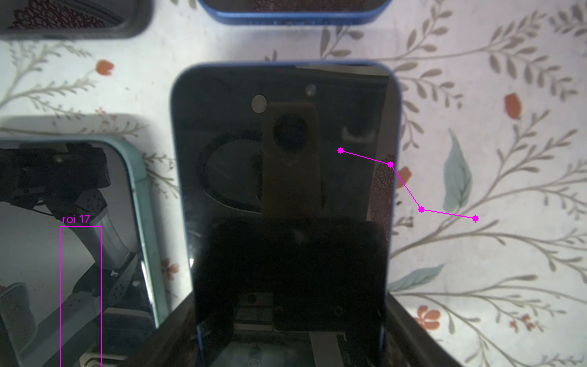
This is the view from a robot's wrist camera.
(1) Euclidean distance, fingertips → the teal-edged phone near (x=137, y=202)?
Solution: Roughly 7.3 centimetres.
